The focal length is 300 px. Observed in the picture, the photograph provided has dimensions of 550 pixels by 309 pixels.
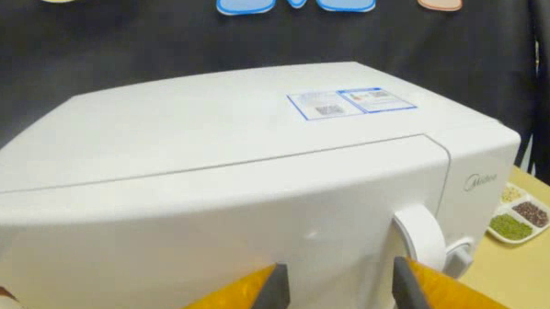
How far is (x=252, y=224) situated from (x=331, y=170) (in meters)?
0.047

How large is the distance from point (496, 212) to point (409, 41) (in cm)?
51.6

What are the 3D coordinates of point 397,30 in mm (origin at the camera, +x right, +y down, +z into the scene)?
(291, -349, 617)

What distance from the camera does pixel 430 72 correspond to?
26.75 inches

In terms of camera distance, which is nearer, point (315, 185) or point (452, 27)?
point (315, 185)

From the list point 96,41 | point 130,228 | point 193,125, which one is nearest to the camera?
point 130,228

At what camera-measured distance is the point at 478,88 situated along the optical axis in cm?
73.0

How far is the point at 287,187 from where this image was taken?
0.427ft

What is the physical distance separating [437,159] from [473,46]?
2.639 feet

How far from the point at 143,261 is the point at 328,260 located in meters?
0.103

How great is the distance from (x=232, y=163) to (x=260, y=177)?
0.020 metres

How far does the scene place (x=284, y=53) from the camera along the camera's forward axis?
588 millimetres

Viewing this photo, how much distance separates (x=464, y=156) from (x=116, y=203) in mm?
187

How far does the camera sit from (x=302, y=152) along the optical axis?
15.3cm

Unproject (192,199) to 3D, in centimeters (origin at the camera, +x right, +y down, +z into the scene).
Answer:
(-3.7, 2.2, 12.5)

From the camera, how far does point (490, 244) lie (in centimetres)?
34.1

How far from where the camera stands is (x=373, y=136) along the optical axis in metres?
0.166

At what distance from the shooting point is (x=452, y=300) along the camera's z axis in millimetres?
88

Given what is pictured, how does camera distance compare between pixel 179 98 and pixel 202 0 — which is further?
pixel 202 0

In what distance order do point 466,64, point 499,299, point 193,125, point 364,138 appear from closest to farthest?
point 364,138 < point 193,125 < point 499,299 < point 466,64

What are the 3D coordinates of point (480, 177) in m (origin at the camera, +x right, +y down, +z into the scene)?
(0.133, 0.019, 0.158)

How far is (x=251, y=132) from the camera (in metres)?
0.179

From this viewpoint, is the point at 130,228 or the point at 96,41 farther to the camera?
the point at 96,41
